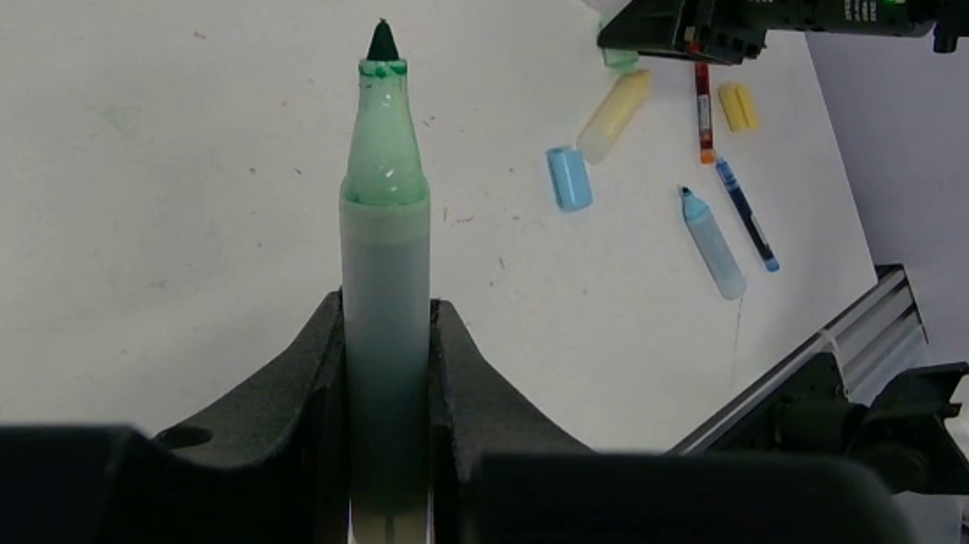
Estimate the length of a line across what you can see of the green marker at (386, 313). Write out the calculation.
Real size ≈ 1.4 cm
Endpoints: (344, 313), (429, 313)
Size in pixels = 429 − 344 = 85 px
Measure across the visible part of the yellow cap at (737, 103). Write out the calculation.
Real size ≈ 4.4 cm
Endpoints: (729, 83), (748, 130)
Size in pixels = √((748 − 729)² + (130 − 83)²) = 51 px
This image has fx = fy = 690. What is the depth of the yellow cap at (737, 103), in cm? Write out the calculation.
Distance from the camera = focal length × real size / size in pixels = 690 × 4.4 / 51 = 59.5 cm
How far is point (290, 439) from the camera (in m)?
0.074
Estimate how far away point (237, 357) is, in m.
0.349
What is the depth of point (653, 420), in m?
0.505
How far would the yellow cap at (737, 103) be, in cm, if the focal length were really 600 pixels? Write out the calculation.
Distance from the camera = focal length × real size / size in pixels = 600 × 4.4 / 51 = 51.8 cm
